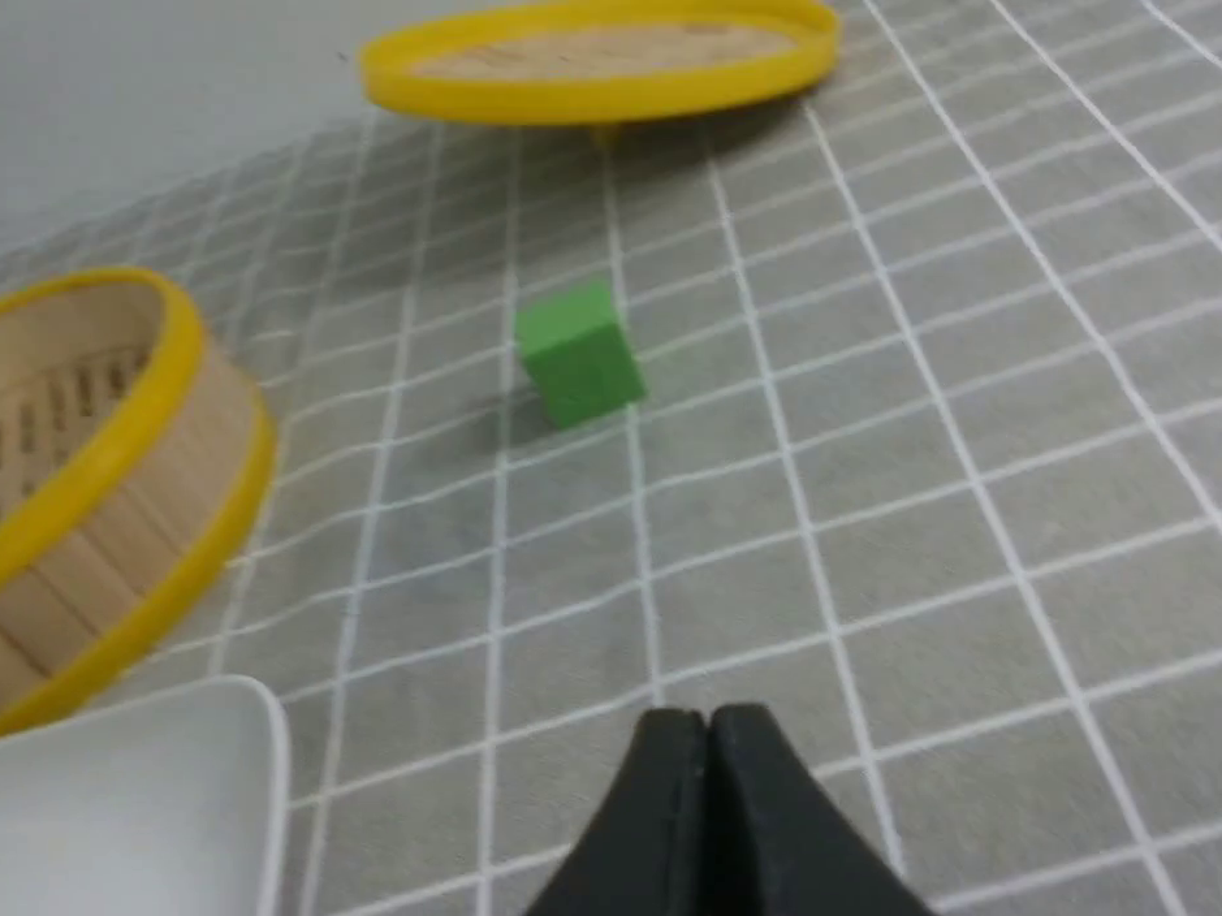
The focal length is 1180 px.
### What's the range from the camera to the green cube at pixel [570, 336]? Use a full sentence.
Along the camera's viewing axis, the green cube at pixel [570, 336] is 40.6 centimeters out.

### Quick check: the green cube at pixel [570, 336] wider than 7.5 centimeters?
No

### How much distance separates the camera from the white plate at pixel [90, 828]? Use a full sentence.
The camera is separated from the white plate at pixel [90, 828] by 33.9 centimeters.

